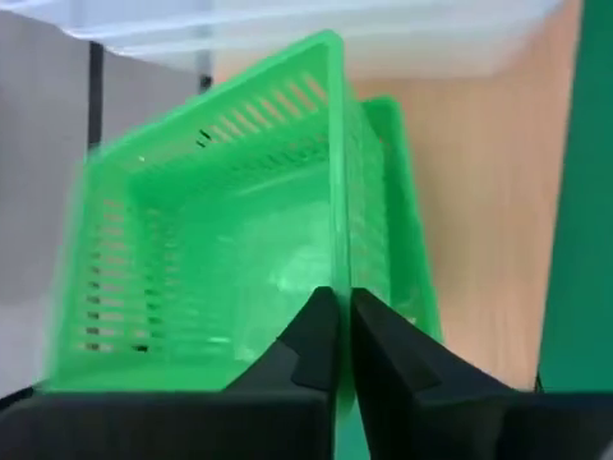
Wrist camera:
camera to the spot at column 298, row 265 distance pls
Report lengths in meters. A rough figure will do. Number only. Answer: 0.19
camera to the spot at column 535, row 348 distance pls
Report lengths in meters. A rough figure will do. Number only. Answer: 0.19
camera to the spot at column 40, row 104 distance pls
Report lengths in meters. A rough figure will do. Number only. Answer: 1.62
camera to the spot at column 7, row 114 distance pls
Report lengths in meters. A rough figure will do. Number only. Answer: 1.71
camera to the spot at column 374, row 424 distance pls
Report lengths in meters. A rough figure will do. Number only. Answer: 0.08
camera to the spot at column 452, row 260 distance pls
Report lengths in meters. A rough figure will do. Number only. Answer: 0.20
